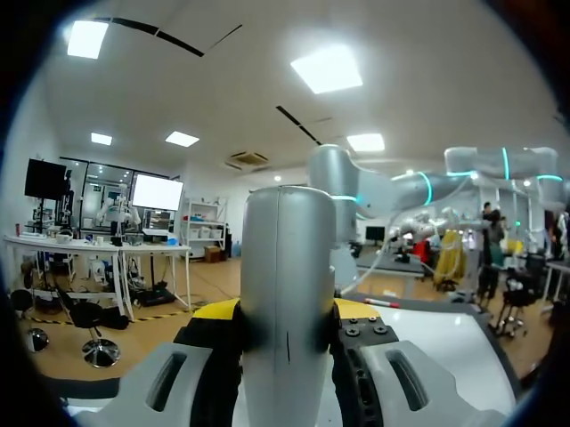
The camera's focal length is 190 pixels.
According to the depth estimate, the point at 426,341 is 0.3 m from the camera.
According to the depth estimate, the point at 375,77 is 1.5 m from the camera.
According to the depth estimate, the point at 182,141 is 3.1 m from the camera.
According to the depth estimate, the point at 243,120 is 2.6 m from the camera.
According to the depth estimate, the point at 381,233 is 4.2 m from the camera.
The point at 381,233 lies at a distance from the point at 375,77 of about 3.6 m.
